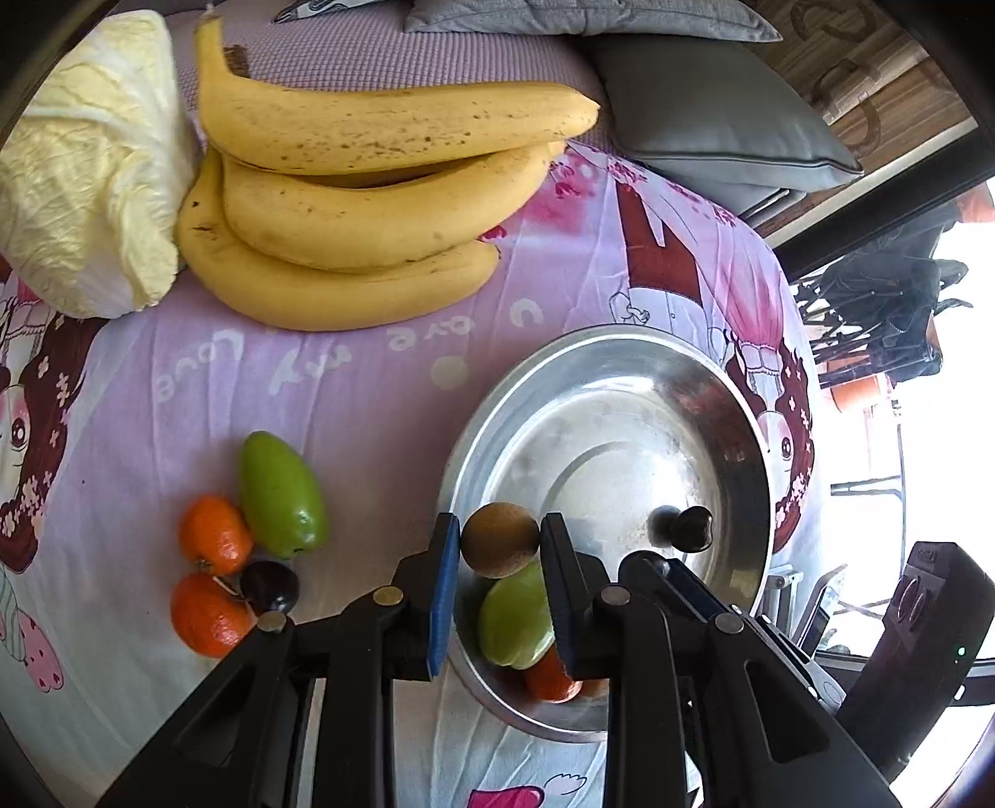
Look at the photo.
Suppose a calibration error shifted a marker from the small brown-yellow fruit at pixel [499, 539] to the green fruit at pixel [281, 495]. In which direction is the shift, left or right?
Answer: Left
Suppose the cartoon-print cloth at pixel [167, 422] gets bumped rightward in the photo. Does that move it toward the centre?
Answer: Yes
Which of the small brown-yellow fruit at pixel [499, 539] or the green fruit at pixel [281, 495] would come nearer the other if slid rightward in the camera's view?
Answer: The green fruit
